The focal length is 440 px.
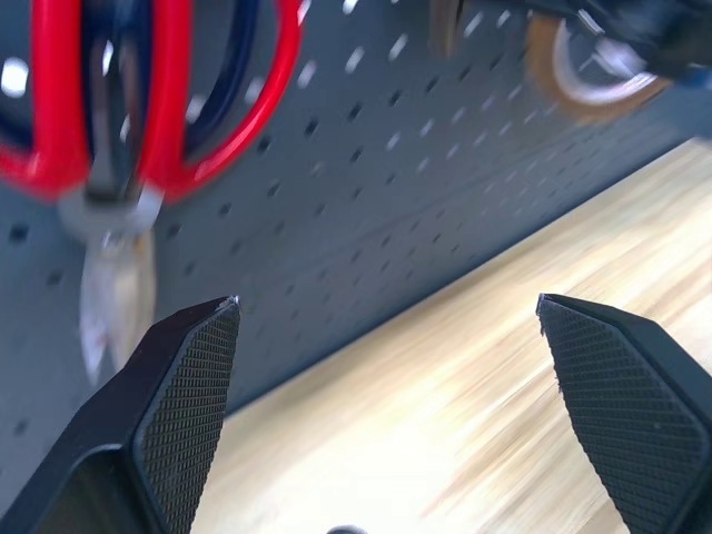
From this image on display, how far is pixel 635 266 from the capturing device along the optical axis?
0.38 meters

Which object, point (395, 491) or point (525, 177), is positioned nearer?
point (395, 491)

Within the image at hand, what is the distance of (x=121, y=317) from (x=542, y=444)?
0.842 feet

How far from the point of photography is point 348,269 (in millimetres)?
275

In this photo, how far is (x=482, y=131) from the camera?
10.10 inches

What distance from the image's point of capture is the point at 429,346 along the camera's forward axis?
0.33 m

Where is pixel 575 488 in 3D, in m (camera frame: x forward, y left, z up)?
(0.262, -0.133, -0.134)

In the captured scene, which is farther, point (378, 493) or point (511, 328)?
point (511, 328)

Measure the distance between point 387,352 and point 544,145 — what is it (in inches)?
7.43

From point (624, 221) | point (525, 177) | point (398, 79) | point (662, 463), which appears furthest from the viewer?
point (624, 221)

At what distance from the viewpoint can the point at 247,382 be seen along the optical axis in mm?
291

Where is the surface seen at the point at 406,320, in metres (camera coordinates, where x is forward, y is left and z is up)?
(0.339, -0.039, -0.041)

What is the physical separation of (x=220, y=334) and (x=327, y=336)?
22.5 centimetres

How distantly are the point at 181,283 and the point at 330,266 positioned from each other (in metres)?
0.09

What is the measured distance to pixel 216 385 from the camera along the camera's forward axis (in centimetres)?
8.6

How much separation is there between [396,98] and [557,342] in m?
0.14

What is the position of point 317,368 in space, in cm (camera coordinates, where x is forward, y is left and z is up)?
(31.2, 2.8, -7.1)

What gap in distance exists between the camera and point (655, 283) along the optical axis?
0.37 metres

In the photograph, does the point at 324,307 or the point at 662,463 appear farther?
the point at 324,307

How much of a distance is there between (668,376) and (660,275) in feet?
1.23

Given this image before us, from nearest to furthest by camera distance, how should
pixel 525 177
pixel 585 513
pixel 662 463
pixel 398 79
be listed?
pixel 662 463, pixel 398 79, pixel 585 513, pixel 525 177

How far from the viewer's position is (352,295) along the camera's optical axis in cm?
29.7

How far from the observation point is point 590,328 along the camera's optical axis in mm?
85
